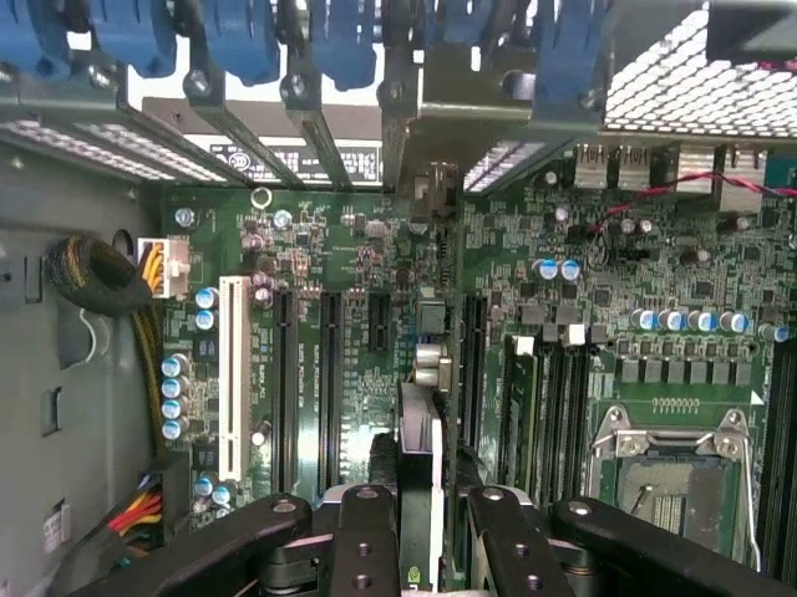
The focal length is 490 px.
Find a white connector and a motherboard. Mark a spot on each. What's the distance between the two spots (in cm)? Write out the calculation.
White connector: at (233, 286), depth: about 20.0 cm
Motherboard: at (618, 336), depth: about 21.9 cm
Difference in the image plane: about 16.7 cm
Depth difference = 21.9 - 20.0 = 1.9 cm
Distance = sqrt(difference in the image plane^2 + depth difference^2) = sqrt(16.7^2 + 1.9^2) = 16.8 cm
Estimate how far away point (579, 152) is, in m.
0.194
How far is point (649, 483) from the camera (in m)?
0.223
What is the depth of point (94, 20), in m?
0.088
